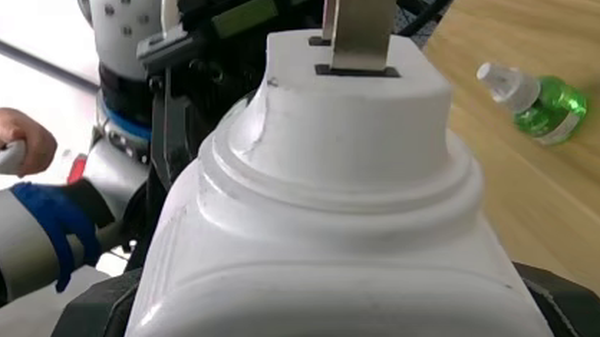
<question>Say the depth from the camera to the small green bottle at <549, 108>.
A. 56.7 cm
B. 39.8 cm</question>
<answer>B</answer>
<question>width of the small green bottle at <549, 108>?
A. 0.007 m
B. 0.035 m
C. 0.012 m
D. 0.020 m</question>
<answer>B</answer>
